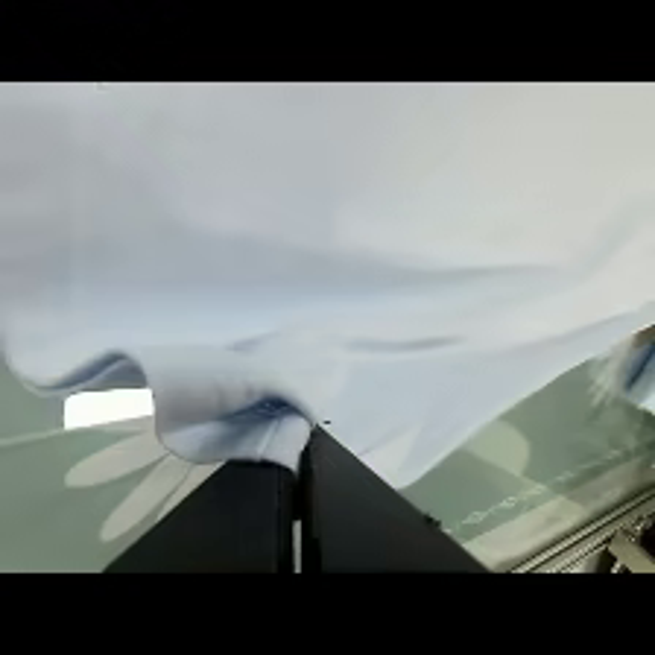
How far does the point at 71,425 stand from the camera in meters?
0.184

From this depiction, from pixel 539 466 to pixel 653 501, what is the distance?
0.899 feet

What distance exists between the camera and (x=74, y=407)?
18.2 cm

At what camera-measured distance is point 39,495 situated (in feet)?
0.617

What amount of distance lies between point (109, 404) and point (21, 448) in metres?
0.024

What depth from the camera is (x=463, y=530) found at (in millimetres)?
399

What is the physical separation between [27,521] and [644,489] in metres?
0.573

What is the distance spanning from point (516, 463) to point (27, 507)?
0.292 m

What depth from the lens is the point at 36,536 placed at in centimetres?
19.4

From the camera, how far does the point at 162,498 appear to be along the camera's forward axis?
22.0cm

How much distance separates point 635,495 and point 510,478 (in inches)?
10.51

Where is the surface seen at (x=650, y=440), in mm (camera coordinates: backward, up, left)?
(-553, -80, -272)

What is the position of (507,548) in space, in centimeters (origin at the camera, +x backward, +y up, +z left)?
(-45.7, -13.7, -13.2)

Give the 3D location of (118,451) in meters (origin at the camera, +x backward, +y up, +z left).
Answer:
(-0.199, -0.032, 0.053)

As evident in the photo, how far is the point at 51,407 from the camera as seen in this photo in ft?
0.584

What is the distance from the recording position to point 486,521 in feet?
1.364

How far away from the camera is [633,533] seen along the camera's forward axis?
2.005 feet

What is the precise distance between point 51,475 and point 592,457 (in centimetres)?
40.1
